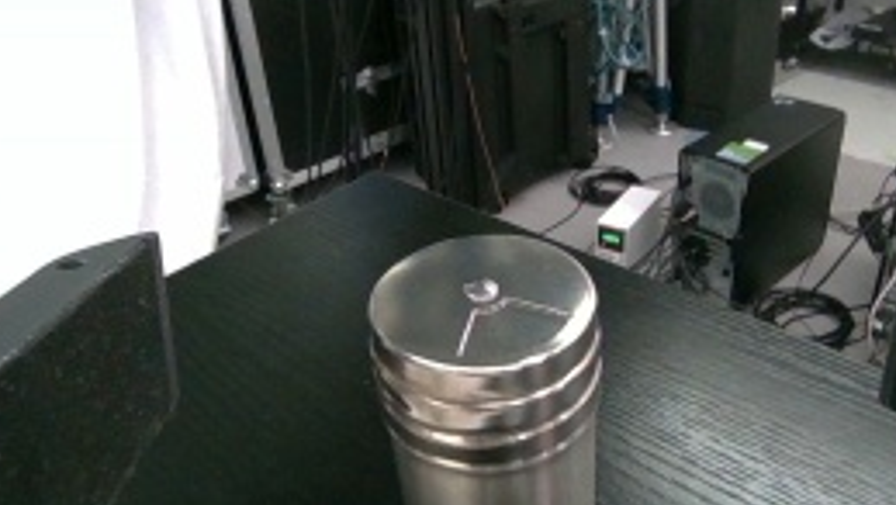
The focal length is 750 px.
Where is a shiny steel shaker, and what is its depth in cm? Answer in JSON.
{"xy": [486, 326], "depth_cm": 12.8}
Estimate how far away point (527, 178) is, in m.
2.11
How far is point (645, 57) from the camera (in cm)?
227.7
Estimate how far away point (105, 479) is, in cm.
7.8
